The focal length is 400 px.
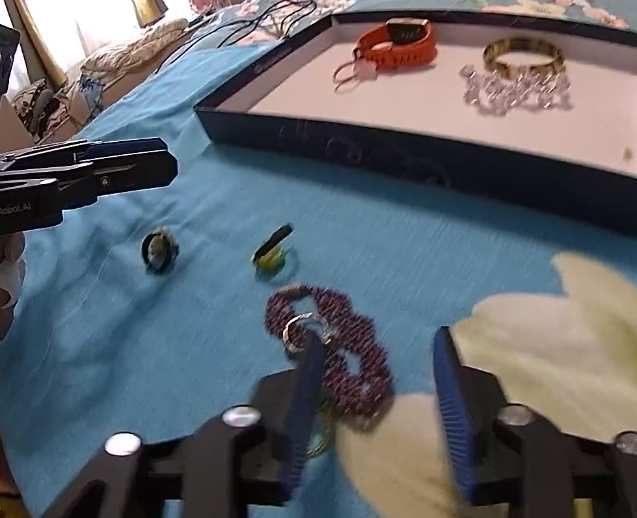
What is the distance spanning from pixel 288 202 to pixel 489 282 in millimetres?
118

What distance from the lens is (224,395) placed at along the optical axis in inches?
6.05

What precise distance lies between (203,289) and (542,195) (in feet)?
0.55

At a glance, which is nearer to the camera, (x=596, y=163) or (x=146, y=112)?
(x=596, y=163)

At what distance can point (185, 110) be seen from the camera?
362 millimetres

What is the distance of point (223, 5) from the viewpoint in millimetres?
2191

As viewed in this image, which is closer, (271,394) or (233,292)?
(271,394)

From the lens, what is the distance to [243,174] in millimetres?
252

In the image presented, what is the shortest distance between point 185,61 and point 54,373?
1.591 feet

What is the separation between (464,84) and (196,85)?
306 mm

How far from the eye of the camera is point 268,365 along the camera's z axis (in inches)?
6.16

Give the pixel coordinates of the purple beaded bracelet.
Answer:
(337, 334)

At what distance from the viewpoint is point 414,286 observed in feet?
0.52

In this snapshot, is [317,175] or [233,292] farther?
[317,175]

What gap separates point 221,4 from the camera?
2.19 m

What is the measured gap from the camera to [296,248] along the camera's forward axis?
0.635 feet

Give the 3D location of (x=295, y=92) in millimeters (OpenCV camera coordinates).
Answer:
(-22, -137, 312)

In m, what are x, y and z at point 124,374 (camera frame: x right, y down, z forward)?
(-0.098, 0.057, 0.178)
